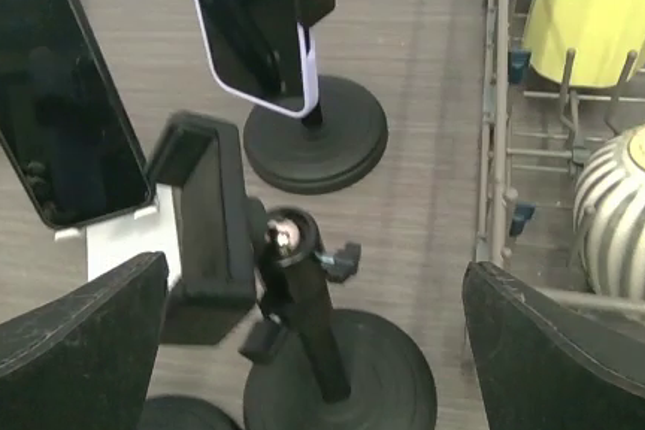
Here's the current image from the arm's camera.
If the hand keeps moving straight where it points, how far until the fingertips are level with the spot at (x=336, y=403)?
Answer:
About 4.3 centimeters.
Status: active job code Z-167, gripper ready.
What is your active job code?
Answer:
My active job code is Z-167.
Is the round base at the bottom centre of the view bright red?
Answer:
No, that round base is black.
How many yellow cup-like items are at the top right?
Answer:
Just one.
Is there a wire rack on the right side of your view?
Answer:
Yes, a wire rack runs along the right side.
